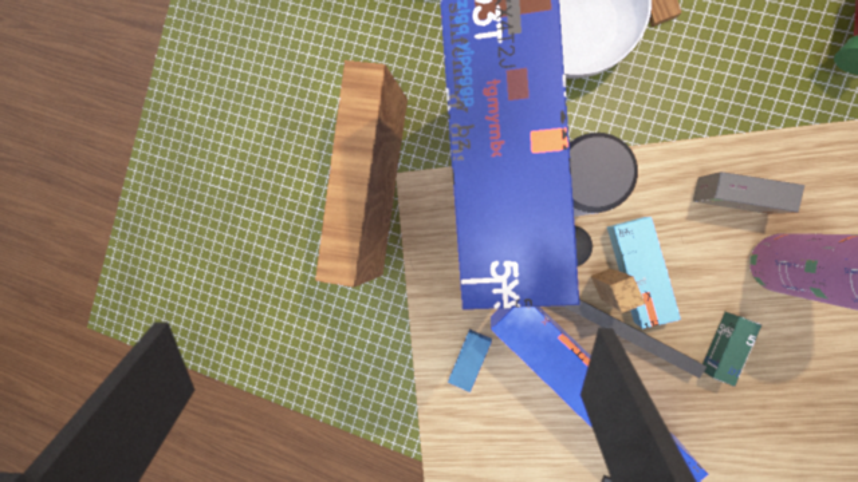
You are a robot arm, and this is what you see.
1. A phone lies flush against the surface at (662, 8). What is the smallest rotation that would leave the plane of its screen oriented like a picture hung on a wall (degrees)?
90
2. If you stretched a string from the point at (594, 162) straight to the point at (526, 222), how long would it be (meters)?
0.128
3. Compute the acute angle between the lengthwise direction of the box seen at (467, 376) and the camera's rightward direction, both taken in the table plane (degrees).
68
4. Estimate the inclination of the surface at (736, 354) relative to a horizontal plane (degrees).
0
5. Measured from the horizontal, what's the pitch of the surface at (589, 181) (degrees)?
0
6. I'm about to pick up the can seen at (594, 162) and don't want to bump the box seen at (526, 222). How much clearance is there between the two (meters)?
0.010
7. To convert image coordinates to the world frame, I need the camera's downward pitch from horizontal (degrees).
81
